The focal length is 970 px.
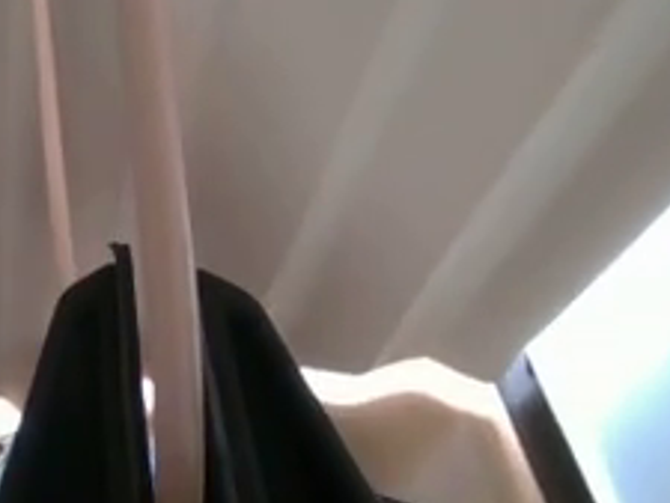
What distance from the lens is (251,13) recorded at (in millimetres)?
786

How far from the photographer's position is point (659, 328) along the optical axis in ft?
3.739

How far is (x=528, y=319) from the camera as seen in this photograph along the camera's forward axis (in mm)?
1239

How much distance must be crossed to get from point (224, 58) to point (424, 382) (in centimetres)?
61.2

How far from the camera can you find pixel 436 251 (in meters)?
1.160

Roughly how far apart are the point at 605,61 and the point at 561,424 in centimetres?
50.6

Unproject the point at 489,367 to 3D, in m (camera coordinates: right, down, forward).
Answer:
(0.185, 0.148, 1.310)

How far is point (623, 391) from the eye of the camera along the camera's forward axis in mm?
1196

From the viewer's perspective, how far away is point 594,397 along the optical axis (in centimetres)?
123.2

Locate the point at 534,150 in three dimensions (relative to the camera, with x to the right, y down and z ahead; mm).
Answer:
(186, -98, 1051)

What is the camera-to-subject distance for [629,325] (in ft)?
3.854

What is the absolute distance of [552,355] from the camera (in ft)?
4.203

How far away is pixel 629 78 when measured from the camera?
37.82 inches

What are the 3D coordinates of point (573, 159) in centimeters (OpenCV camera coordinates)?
(22.1, -8.8, 105.1)
